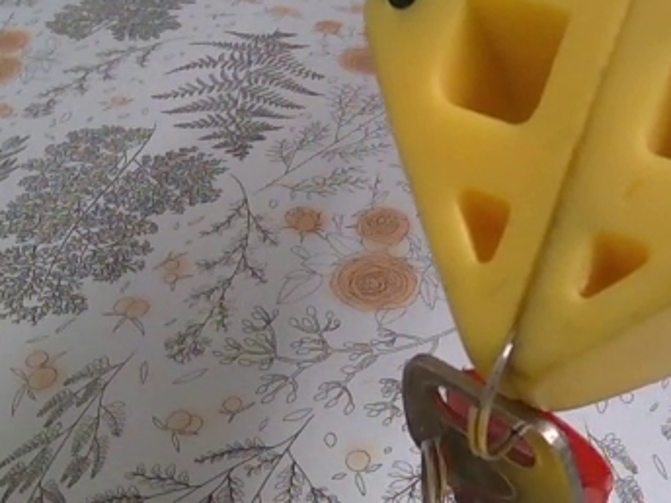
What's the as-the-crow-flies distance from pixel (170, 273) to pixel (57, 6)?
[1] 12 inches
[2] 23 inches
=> 1
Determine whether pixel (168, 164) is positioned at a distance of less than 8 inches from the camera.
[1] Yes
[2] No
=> 2
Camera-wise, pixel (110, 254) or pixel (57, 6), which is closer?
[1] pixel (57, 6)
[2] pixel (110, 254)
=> 2
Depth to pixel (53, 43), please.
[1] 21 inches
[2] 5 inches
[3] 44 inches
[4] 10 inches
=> 1
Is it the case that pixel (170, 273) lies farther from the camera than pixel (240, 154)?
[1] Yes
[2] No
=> 2
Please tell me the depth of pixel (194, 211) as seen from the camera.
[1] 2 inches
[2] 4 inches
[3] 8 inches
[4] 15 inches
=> 4
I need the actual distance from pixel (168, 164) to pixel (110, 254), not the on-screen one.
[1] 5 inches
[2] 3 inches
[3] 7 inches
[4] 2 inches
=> 2
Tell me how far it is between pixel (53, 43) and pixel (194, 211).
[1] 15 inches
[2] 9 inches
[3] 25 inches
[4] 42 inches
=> 2
